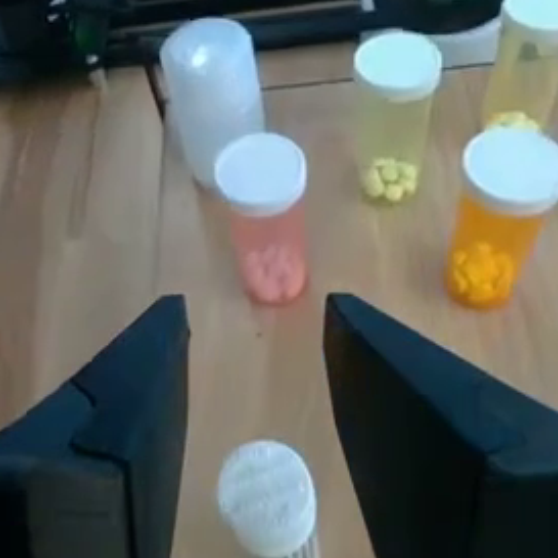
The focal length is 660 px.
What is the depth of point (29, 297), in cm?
42.9
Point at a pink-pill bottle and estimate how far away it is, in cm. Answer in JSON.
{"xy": [262, 217], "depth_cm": 18.7}
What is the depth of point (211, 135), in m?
0.24
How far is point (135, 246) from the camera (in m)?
0.44
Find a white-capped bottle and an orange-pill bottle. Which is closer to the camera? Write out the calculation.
White-capped bottle: at (266, 497), depth: about 12.8 cm
Orange-pill bottle: at (501, 217), depth: about 17.7 cm
Comparison: 12.8 < 17.7
Answer: white-capped bottle
